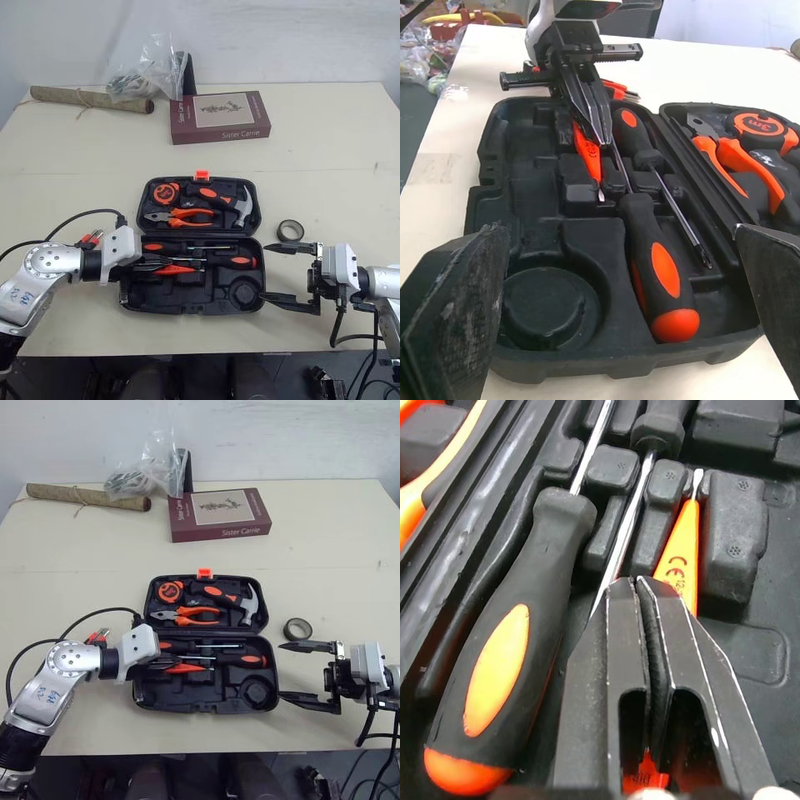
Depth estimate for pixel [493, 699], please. 3.2 inches
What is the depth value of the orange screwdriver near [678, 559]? 4.2 inches
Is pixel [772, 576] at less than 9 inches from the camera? Yes
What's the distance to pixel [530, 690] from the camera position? 3.4 inches
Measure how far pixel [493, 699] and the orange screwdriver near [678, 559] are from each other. 2.7 inches
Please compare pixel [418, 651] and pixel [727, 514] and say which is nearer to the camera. Pixel [418, 651]
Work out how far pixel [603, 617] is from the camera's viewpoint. 3.0 inches
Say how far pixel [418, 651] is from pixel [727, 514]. 4.0 inches
